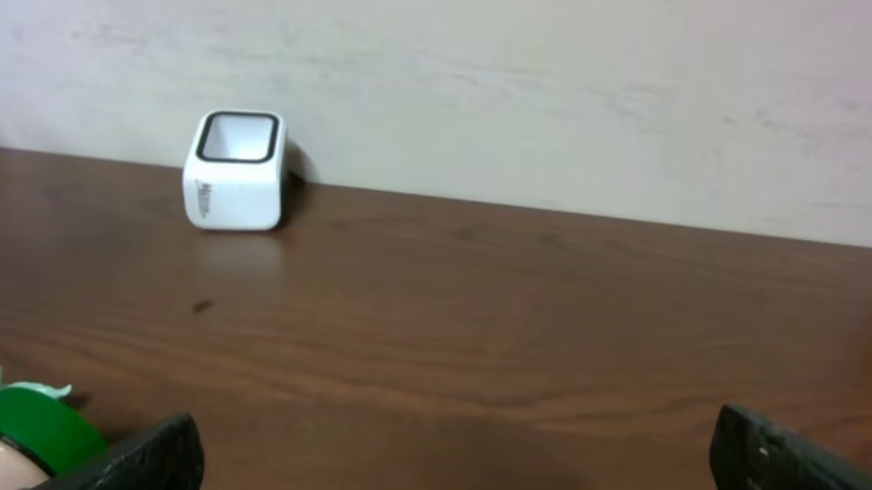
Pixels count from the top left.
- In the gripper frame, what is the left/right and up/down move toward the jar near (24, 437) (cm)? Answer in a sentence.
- You'd move 17.5 cm to the left and 7.7 cm down.
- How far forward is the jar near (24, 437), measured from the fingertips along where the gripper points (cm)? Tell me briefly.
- 8.6 cm more.
